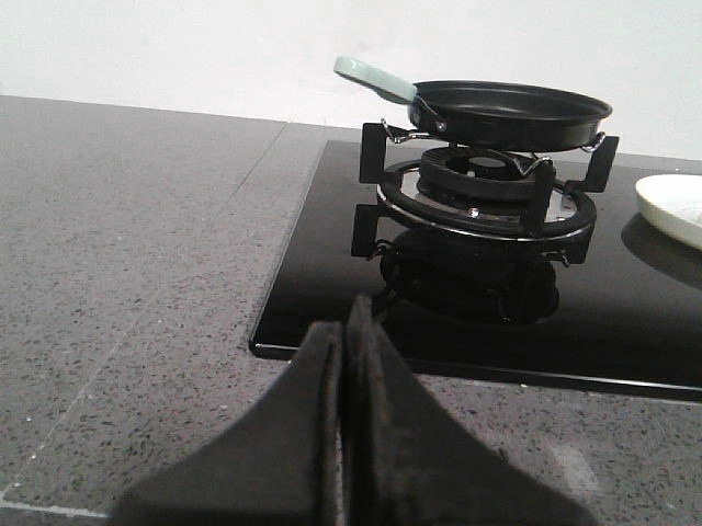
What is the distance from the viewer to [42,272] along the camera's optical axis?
1.001ft

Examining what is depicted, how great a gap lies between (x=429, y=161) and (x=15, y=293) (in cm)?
30.0

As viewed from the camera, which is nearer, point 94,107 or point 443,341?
point 443,341

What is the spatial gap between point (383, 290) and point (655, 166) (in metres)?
0.51

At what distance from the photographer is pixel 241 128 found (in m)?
0.66

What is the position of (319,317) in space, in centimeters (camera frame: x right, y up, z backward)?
(-1.7, -4.1, -27.8)

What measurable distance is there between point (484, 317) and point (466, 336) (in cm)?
2.4

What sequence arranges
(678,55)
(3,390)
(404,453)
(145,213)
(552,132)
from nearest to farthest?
(404,453)
(3,390)
(552,132)
(145,213)
(678,55)

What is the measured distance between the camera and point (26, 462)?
0.18 m

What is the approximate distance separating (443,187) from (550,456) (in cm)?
24.7

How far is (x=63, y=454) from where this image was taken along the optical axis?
19.0cm

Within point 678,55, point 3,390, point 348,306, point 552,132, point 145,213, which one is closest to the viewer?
point 3,390

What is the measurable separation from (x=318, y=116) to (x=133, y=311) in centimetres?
48.1

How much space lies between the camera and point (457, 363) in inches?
9.89

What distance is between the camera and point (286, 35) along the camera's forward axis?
66.8 centimetres

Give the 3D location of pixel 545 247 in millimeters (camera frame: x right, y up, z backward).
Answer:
(136, -6, -380)

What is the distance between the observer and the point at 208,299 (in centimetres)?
29.1

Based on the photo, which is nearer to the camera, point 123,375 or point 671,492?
point 671,492

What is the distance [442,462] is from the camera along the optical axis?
6.7 cm

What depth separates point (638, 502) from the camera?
19.1 cm

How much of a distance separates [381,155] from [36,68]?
0.53 metres

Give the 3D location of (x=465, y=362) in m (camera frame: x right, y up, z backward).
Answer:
(0.053, -0.058, -0.253)

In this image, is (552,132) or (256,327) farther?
(552,132)
